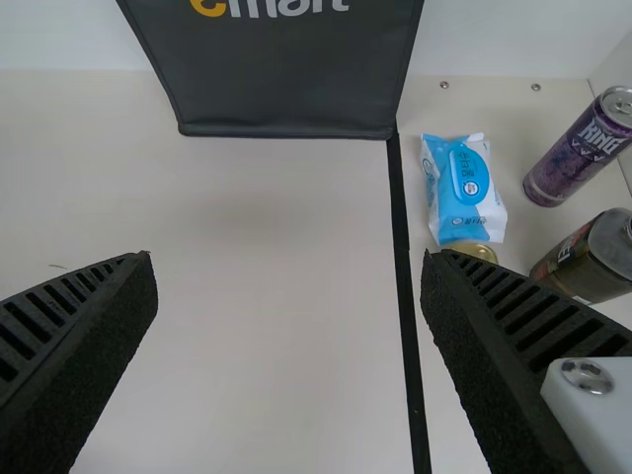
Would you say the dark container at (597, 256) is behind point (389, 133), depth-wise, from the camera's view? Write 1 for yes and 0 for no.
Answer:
0
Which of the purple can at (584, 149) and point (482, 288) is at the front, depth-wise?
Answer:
Point (482, 288).
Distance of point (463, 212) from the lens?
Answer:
Approximately 44.6 centimetres.
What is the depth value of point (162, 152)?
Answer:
Approximately 52.9 centimetres.
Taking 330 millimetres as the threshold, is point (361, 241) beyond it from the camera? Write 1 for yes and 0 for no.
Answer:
1
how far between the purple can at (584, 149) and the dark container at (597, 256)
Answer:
Approximately 12.8 centimetres.
